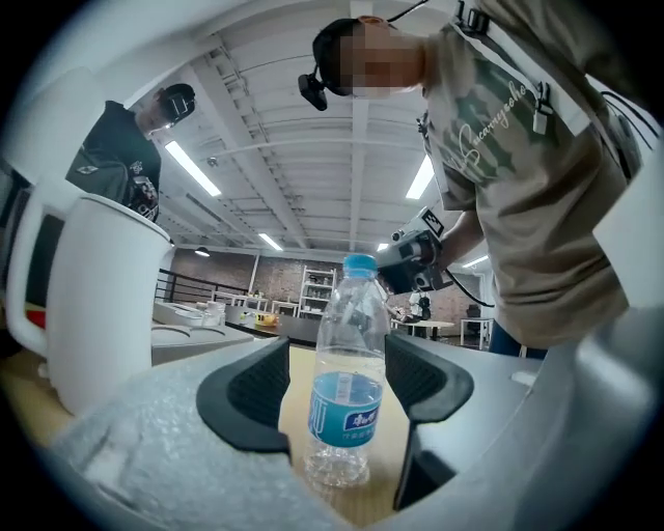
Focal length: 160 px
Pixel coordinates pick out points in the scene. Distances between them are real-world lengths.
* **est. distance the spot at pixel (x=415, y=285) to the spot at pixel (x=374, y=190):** 292 cm
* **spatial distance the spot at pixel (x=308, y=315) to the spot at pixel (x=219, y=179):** 445 cm
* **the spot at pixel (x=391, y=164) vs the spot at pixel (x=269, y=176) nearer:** the spot at pixel (x=391, y=164)
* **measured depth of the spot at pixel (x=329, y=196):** 313 cm
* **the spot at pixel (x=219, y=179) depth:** 266 cm
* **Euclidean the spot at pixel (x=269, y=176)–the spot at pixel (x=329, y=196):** 125 cm
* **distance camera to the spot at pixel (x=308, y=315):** 492 cm
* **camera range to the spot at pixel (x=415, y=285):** 29 cm
